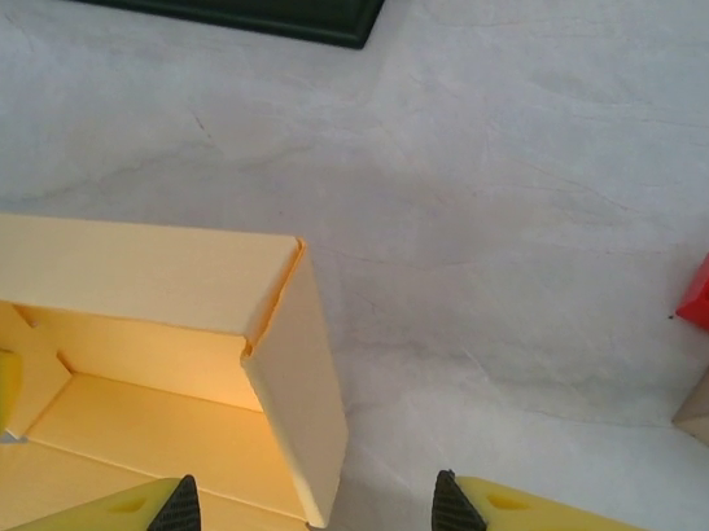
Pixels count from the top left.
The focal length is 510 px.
Operator: Which direction and how far sideways to align the fingertips with the paper box @ x=165, y=389?
[a] right: 6.7 centimetres
[b] left: 6.7 centimetres
Robot: [b]
Operator: Which direction and how far sideways to align the fingertips with the red block @ x=704, y=305?
[a] left: 14.9 centimetres
[b] right: 14.9 centimetres
Robot: [b]
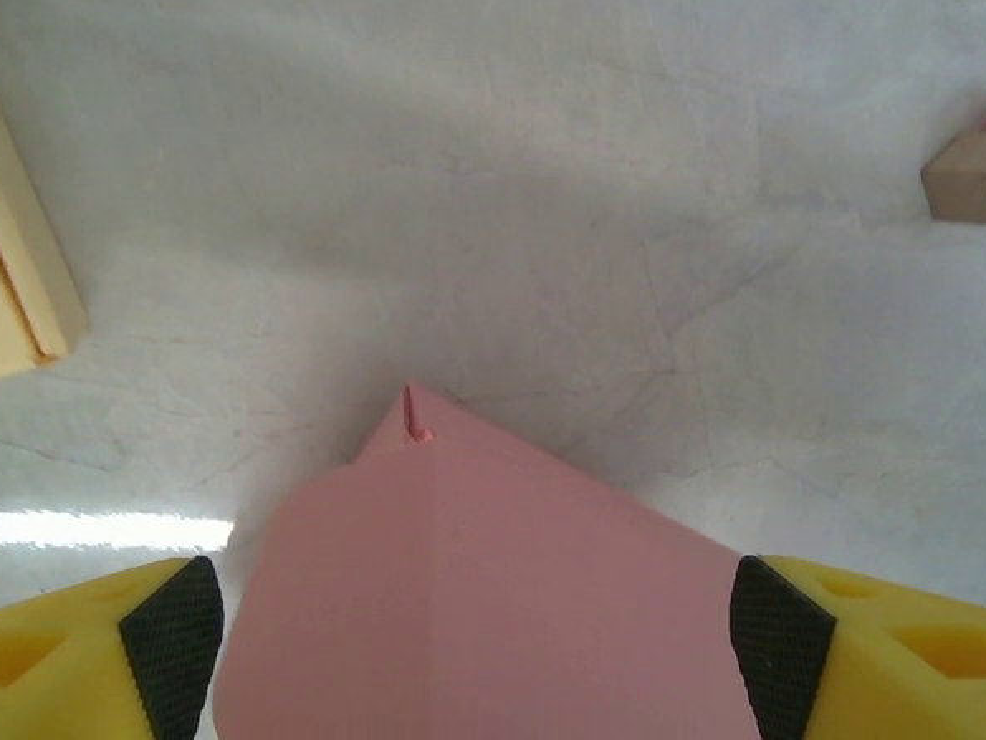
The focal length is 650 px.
Operator: Which direction and how far sideways to align the fingertips with the small wooden cube @ x=965, y=177?
[a] left: 21.9 centimetres
[b] right: 21.9 centimetres
Robot: [b]
